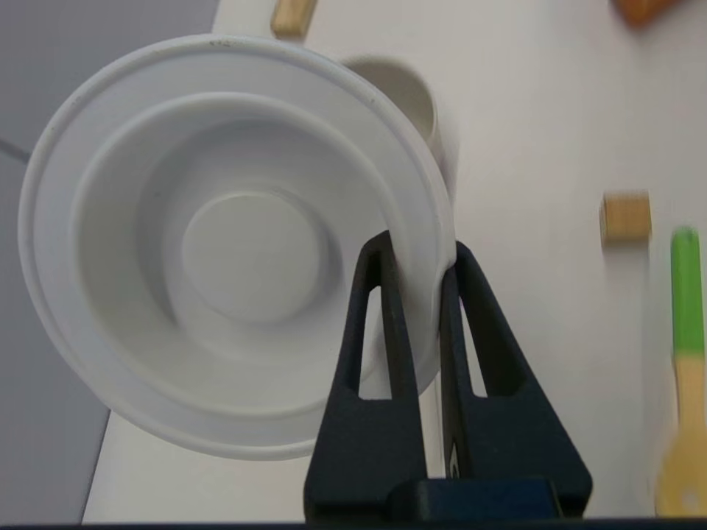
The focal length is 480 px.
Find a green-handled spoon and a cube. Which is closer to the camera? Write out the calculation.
Green-handled spoon: at (688, 368), depth ≈ 27.6 cm
Cube: at (625, 216), depth ≈ 30.9 cm
Compare the depths: 27.6 < 30.9
Closer: green-handled spoon
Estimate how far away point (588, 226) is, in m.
0.330
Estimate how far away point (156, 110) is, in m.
0.116
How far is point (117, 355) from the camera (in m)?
0.134
